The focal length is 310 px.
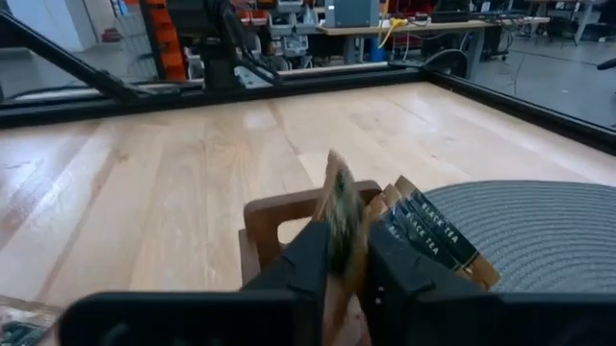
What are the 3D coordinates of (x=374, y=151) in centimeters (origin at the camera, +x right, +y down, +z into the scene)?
(7.0, -2.5, 33.3)

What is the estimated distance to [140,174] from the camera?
0.306m

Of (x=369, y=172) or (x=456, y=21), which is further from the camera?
(x=456, y=21)

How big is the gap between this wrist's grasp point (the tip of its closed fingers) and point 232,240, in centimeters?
13.3

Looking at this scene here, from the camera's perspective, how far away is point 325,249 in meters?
0.082

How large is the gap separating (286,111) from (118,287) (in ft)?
1.036

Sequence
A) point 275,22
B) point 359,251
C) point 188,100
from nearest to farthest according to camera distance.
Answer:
point 359,251 < point 188,100 < point 275,22

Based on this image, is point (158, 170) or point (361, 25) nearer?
point (158, 170)

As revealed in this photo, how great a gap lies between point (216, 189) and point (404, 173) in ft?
0.572

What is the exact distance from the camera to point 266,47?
6.343 feet

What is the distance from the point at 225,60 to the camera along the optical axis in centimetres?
46.8

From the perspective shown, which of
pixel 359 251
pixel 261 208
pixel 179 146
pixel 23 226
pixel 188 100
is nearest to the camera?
pixel 359 251

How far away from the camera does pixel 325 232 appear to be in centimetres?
9.2

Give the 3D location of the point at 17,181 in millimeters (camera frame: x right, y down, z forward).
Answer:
(-284, 6, 301)

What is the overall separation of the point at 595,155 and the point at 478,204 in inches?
6.61

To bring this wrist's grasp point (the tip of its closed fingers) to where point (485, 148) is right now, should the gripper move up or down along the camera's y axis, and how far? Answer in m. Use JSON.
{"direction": "up", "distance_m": 0.046}

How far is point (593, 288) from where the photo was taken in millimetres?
177

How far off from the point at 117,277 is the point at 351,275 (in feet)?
0.569

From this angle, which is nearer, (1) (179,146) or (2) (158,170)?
(2) (158,170)

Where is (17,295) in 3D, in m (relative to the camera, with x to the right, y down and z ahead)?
(-0.174, 0.072, 0.185)

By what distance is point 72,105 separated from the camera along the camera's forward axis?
444 mm

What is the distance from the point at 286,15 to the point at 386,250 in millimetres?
2088

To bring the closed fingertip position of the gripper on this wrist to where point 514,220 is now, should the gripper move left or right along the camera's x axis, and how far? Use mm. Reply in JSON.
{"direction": "right", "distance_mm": 142}

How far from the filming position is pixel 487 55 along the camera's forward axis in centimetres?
361.8

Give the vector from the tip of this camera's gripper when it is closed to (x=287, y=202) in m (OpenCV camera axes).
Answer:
(-0.021, -0.005, 0.038)

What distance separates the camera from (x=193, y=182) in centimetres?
29.1
